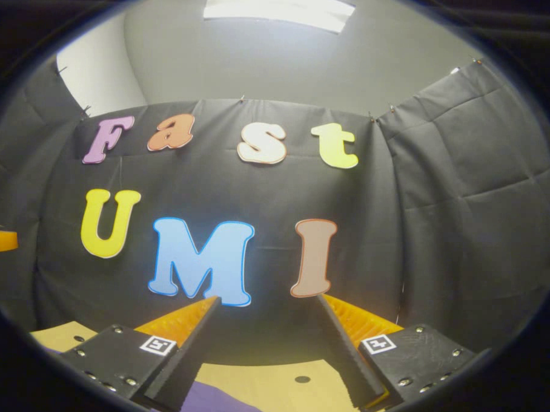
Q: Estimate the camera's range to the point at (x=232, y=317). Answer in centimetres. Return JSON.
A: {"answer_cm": 50.7}
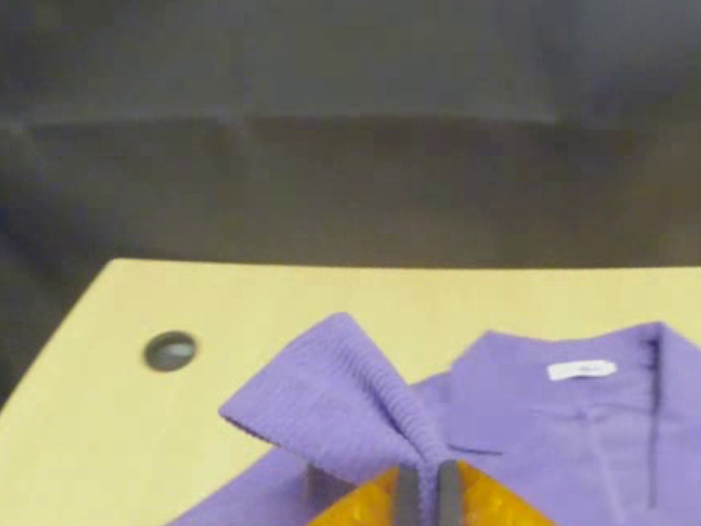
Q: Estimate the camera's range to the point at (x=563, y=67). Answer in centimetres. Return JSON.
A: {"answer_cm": 37.7}
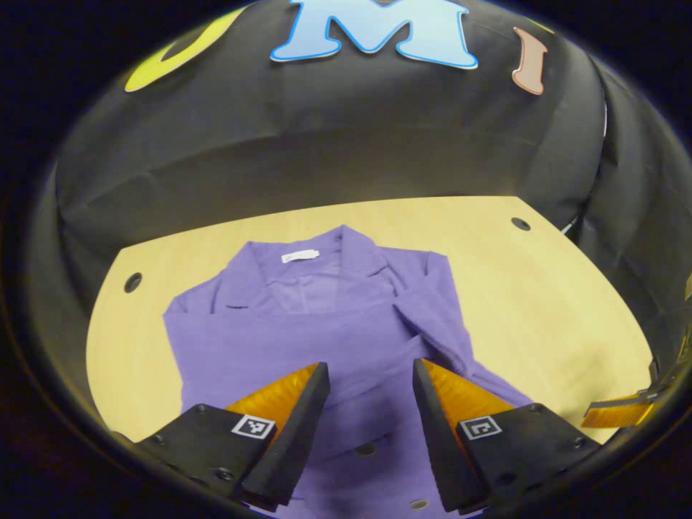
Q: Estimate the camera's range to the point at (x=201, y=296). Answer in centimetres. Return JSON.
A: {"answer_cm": 28.5}
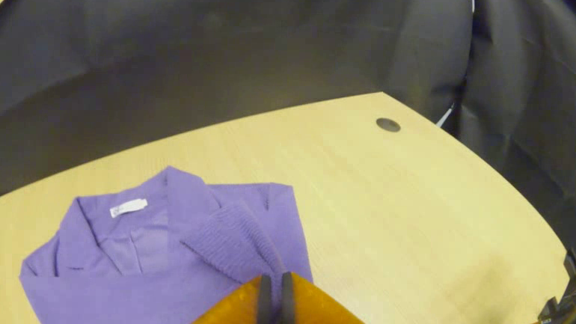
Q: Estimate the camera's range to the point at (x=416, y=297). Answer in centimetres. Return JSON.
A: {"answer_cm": 19.9}
